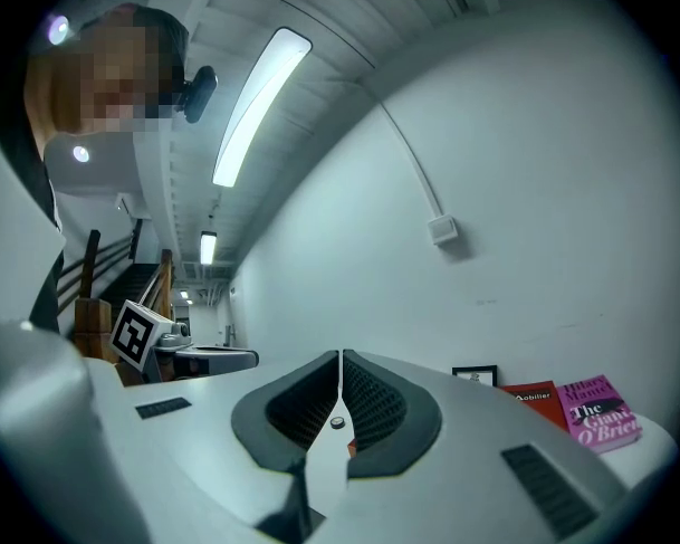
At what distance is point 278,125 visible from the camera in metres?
1.050

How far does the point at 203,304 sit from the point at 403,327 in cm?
554.1

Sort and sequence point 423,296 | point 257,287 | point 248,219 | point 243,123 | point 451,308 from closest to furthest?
1. point 451,308
2. point 423,296
3. point 243,123
4. point 257,287
5. point 248,219

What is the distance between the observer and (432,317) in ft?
1.837

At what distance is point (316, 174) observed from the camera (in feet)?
3.651

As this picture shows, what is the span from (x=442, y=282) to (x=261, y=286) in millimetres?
1856

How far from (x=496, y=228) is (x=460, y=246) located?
5.13 inches

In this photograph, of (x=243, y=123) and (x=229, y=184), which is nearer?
(x=243, y=123)

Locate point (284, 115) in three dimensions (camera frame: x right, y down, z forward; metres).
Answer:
(-0.430, -1.198, 0.977)

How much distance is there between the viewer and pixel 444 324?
0.526m

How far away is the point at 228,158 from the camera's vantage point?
0.897 m

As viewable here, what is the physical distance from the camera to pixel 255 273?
209.0 cm

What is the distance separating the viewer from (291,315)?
133.2 centimetres

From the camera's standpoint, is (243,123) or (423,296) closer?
(423,296)

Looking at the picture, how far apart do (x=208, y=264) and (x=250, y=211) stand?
1.437 m

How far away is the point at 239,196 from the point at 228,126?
1.171 metres

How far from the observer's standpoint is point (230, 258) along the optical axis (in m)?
3.095

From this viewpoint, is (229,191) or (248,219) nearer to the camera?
(229,191)

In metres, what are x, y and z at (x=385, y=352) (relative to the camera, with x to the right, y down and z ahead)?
(0.203, 0.359, 0.700)

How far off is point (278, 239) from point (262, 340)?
1253 millimetres

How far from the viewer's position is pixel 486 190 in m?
0.416

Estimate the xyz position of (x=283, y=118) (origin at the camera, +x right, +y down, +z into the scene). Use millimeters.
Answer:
(-445, -1190, 1003)

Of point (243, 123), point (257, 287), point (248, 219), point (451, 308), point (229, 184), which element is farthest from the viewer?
point (248, 219)
